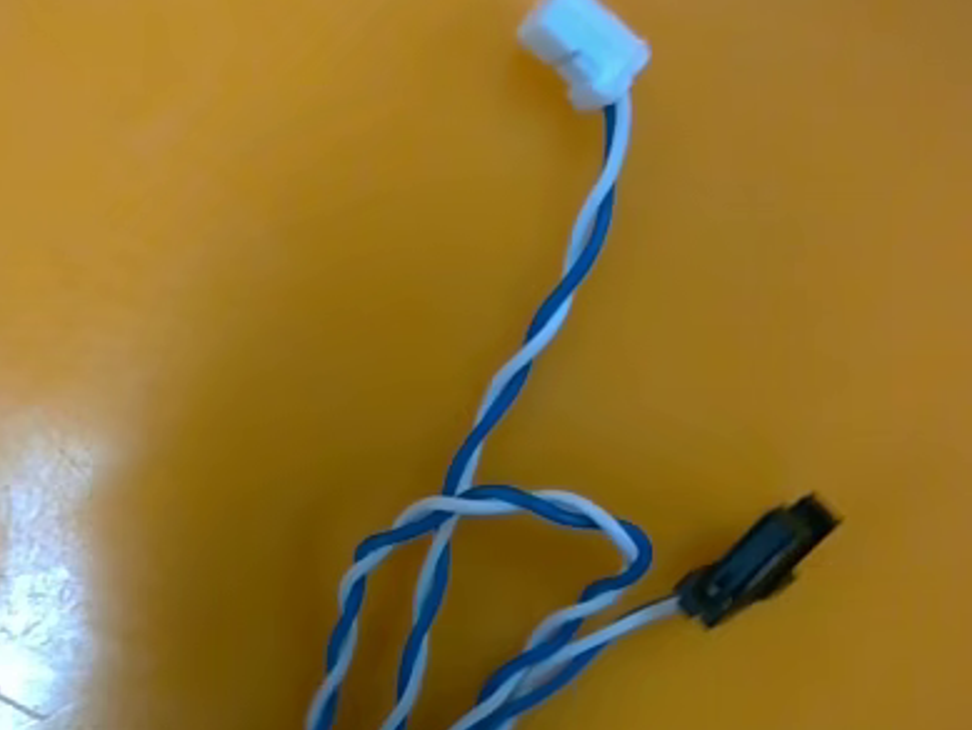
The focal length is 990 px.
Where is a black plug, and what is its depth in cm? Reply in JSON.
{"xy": [765, 558], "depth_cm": 7.6}
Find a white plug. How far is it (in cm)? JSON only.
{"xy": [595, 58], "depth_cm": 7.4}
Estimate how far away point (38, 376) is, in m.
0.09
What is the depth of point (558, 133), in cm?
7.8
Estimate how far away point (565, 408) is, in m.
0.08
